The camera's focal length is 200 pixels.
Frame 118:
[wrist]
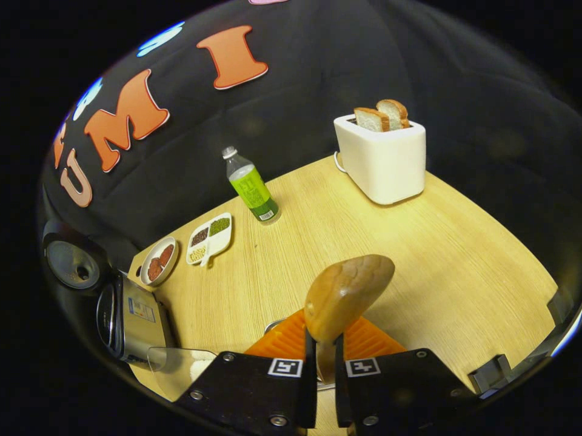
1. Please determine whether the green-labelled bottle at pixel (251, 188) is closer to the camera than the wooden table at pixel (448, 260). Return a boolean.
False
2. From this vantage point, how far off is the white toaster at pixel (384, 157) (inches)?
10.3 inches.
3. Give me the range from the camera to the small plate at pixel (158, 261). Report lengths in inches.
20.4 inches.
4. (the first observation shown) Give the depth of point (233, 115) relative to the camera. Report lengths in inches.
19.0 inches.
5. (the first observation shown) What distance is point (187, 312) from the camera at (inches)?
13.3 inches.
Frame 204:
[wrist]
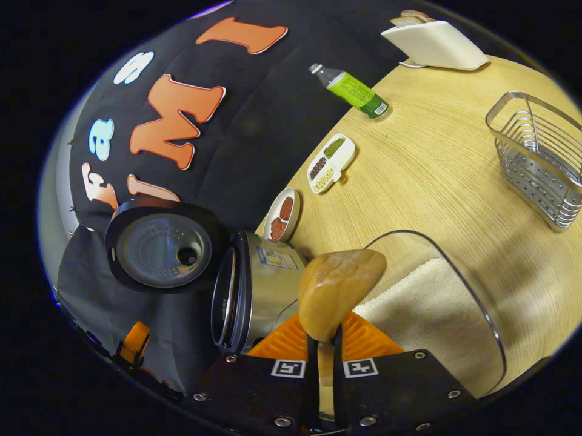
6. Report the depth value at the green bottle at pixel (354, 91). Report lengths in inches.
11.4 inches.
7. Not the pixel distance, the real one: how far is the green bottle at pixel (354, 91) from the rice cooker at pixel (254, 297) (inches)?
16.4 inches.
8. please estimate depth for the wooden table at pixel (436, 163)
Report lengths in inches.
8.1 inches.
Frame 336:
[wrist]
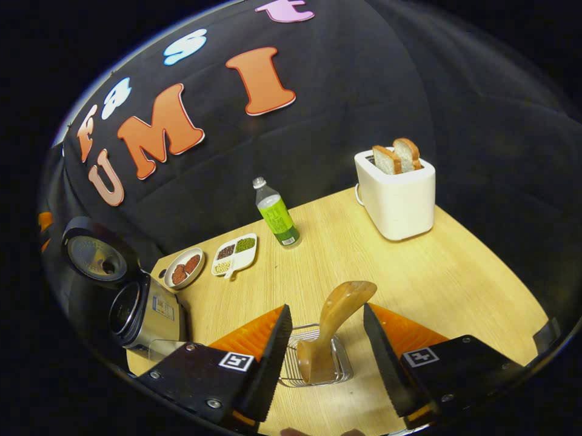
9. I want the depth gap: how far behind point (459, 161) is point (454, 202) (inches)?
3.9 inches.
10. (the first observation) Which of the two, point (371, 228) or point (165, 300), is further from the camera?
Point (165, 300).
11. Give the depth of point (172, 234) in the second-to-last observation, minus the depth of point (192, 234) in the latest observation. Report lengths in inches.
-18.4 inches.
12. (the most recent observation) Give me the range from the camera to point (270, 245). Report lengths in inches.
21.1 inches.
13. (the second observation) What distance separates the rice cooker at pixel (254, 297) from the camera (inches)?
7.1 inches.
